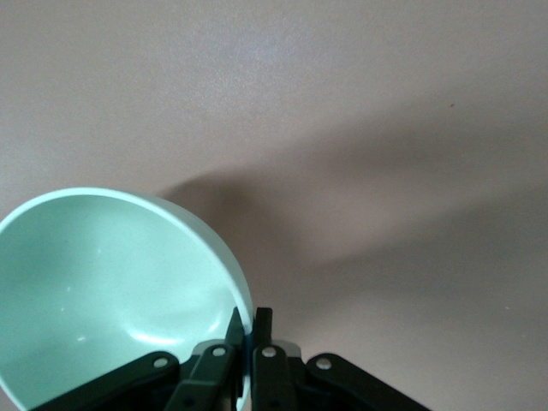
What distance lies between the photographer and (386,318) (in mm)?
214

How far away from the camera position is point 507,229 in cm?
18.5

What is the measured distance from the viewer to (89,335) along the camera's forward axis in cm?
18.3

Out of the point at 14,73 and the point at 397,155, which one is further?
the point at 14,73

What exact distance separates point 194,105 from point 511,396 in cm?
27.4

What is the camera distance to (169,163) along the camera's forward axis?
0.210m

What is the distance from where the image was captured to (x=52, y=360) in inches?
6.64

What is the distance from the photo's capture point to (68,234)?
0.163 meters

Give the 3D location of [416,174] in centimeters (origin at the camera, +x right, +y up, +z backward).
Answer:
(7.9, 1.8, -18.5)

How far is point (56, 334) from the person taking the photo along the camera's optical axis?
173mm

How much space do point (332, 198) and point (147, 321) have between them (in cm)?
13.2

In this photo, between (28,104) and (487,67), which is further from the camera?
(28,104)

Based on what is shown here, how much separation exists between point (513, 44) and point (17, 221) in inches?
9.49

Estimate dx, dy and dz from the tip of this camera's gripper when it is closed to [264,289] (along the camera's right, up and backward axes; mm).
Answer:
(3, 4, -59)

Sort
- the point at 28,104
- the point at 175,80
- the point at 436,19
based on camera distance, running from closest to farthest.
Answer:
the point at 436,19 → the point at 175,80 → the point at 28,104

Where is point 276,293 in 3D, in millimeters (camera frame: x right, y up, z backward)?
(1, -58, -223)

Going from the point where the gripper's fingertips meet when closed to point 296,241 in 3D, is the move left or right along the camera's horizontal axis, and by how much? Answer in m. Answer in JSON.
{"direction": "right", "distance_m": 0.024}

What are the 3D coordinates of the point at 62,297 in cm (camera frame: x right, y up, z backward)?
(-11.5, -4.9, -17.6)

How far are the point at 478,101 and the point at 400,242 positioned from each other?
87mm

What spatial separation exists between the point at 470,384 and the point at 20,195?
0.340 metres

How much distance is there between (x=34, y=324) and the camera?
166mm

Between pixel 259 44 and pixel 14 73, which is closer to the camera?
pixel 259 44

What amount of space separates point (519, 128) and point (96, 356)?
0.843ft

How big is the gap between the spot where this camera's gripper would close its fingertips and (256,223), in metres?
0.068

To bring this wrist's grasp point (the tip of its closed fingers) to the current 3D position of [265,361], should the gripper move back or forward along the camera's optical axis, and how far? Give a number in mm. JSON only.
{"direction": "back", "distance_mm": 53}

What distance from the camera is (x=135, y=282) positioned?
0.629ft

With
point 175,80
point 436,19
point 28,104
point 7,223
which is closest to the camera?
point 7,223
